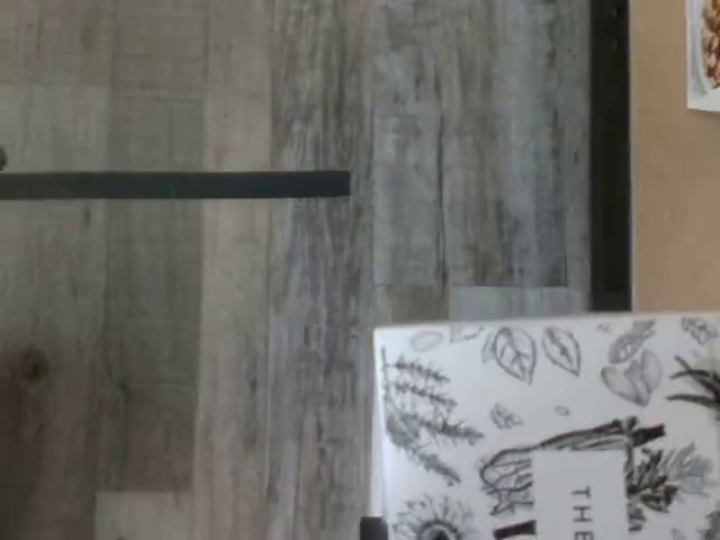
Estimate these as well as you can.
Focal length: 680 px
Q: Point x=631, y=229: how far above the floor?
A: Roughly 70 mm.
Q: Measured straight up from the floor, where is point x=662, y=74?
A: Roughly 73 mm.
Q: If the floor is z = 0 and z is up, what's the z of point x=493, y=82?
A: Roughly 0 mm.
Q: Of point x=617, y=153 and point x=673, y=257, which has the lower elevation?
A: Point x=617, y=153.
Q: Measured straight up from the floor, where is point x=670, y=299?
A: Roughly 71 mm.
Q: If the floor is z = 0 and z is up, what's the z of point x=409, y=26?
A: Roughly 0 mm.
